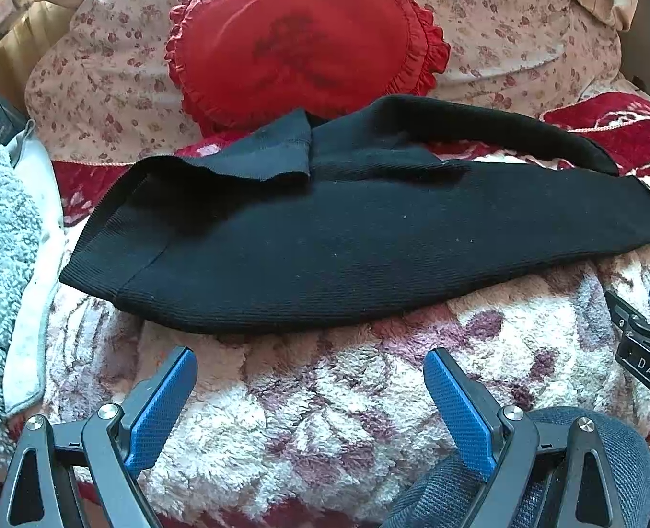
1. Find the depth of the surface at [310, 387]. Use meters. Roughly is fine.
0.14m.
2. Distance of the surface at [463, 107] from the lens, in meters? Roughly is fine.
0.25m.
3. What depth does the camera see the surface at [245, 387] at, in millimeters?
147mm.
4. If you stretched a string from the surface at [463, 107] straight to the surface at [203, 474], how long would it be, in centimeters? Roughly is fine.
38cm.
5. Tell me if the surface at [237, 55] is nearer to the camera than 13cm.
No.
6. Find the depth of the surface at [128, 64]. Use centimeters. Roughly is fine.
41cm.
